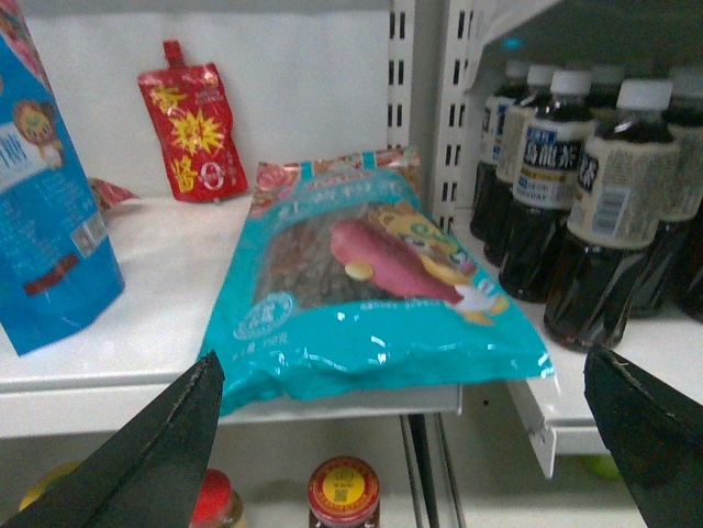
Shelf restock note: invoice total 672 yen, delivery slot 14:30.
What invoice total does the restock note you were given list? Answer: The restock note lists an invoice total of 672 yen.
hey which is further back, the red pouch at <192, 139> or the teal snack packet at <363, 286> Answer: the red pouch
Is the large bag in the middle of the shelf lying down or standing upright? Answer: It is lying down on the shelf.
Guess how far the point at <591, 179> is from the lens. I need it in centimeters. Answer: about 32.2 centimeters
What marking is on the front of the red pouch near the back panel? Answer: A yellow starburst with yellow lettering
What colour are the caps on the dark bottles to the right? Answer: White
